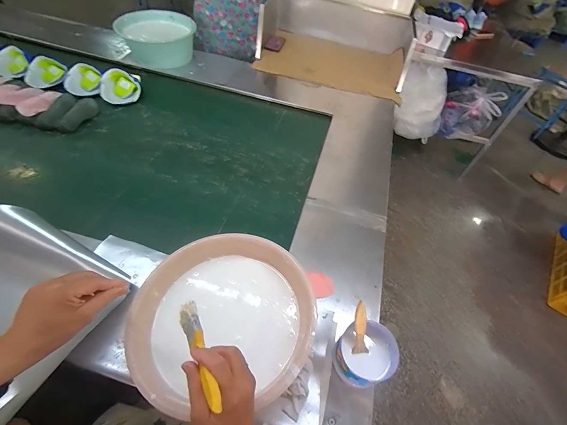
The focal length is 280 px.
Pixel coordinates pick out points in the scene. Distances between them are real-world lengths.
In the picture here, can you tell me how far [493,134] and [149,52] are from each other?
2.10m

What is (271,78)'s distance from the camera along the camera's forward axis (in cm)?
157.6

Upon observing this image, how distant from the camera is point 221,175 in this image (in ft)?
2.96

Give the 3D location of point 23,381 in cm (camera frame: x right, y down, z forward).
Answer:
(-40.7, 26.7, 46.0)

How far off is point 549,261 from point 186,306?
88.89 inches

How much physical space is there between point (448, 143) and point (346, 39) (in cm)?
139.7

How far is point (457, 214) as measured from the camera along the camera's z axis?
1.87 m

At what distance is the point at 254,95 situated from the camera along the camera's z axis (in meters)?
1.19

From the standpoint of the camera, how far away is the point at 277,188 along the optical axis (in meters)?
0.89

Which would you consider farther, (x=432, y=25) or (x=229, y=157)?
(x=432, y=25)

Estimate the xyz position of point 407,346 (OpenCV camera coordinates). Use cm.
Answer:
(60.0, 64.1, 127.2)

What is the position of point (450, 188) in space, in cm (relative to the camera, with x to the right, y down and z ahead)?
(130.0, -18.5, 205.5)

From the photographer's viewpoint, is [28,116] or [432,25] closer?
[28,116]

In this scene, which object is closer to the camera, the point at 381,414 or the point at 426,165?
the point at 381,414

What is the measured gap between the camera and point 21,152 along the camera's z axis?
34.96 inches

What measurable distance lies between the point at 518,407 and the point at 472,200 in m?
1.35

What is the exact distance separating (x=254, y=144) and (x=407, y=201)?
1332 mm

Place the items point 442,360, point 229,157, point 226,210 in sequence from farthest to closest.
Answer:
point 442,360 > point 229,157 > point 226,210

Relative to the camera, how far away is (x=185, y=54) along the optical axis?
1.28 m

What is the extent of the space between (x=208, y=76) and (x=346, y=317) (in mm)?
1196

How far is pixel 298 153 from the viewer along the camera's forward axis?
993 millimetres

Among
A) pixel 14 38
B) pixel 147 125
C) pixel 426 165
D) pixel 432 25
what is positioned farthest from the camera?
pixel 426 165

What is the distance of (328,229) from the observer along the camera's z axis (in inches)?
30.19
